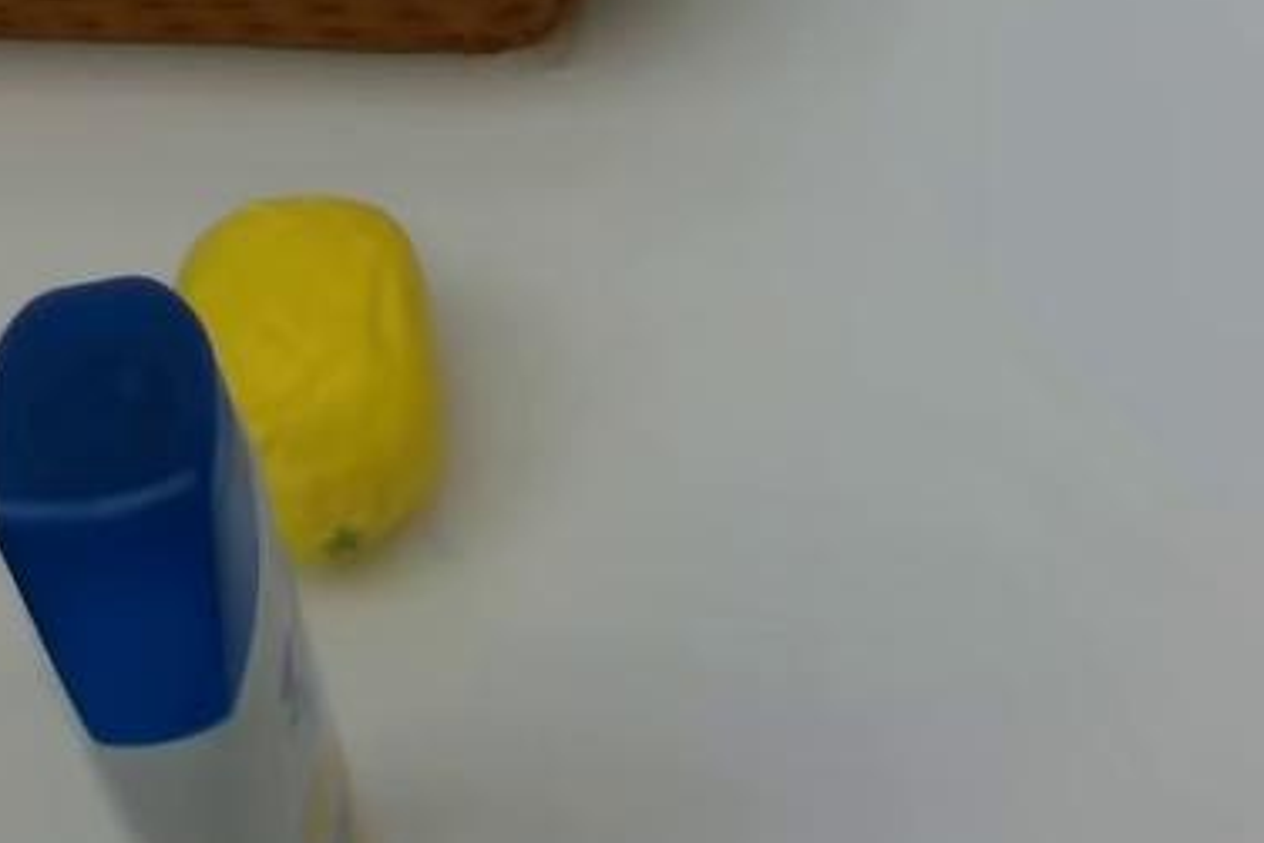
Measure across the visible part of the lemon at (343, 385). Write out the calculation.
Real size ≈ 7.8 cm
Endpoints: (268, 200), (402, 527)
Size in pixels = √((402 − 268)² + (527 − 200)²) = 353 px
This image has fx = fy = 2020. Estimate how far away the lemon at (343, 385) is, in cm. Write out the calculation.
Depth = focal length × real size / size in pixels = 2020 × 7.8 / 353 = 44.6 cm
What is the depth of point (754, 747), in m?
0.410
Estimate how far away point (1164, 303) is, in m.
0.483
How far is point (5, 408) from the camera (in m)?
0.251
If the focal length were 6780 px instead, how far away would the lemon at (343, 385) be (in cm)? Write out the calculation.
Depth = focal length × real size / size in pixels = 6780 × 7.8 / 353 = 149.8 cm
